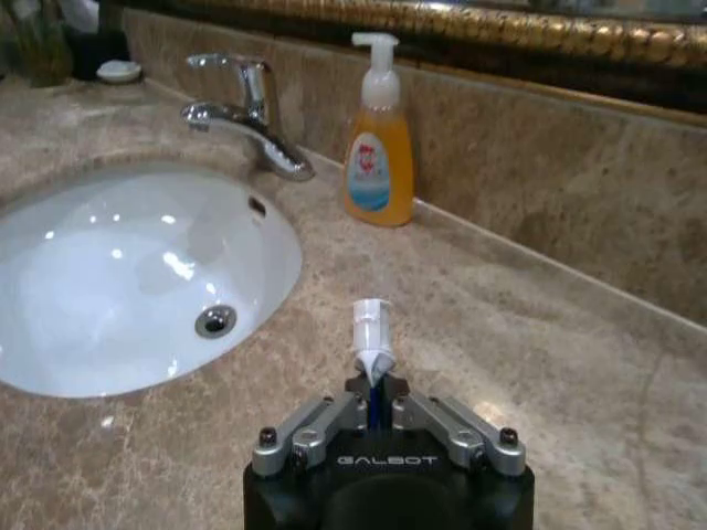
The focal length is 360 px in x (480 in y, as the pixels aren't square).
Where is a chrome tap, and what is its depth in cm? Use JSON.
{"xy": [256, 118], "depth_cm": 52.4}
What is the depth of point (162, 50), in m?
0.894
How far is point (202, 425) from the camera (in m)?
0.241
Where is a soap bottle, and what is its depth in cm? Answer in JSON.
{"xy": [379, 155], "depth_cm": 41.7}
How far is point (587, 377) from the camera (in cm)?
28.4
